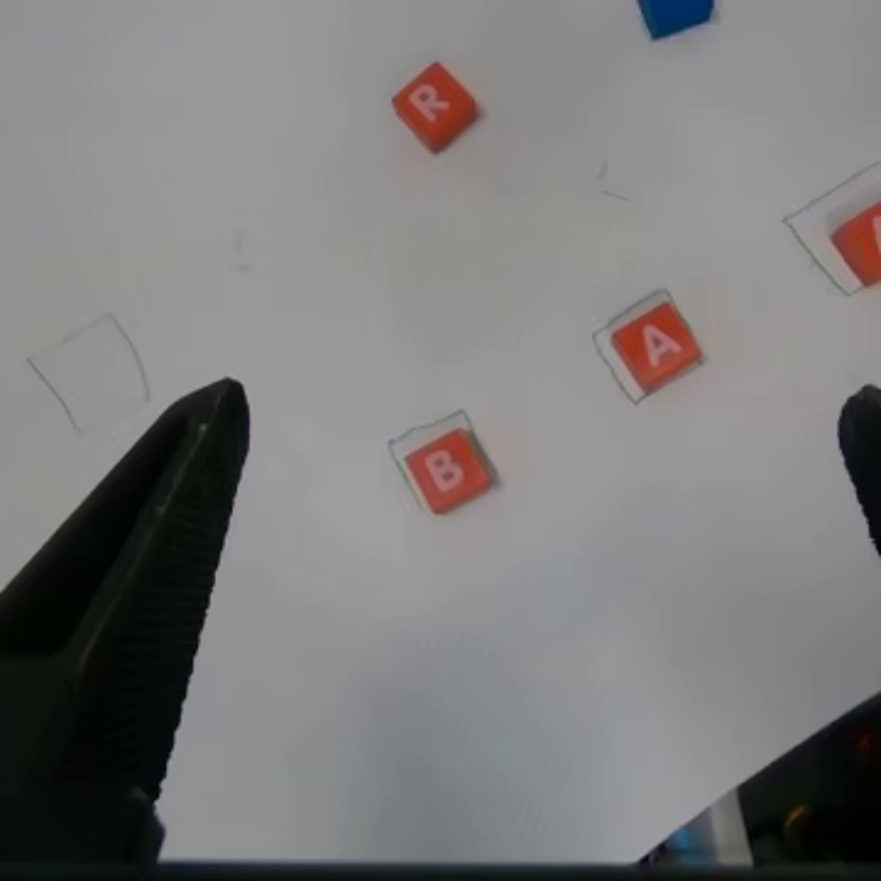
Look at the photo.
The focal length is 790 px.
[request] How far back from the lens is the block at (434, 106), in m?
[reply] It's roughly 0.380 m from the lens.
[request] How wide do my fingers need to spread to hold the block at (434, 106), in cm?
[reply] Around 3.2 cm across.
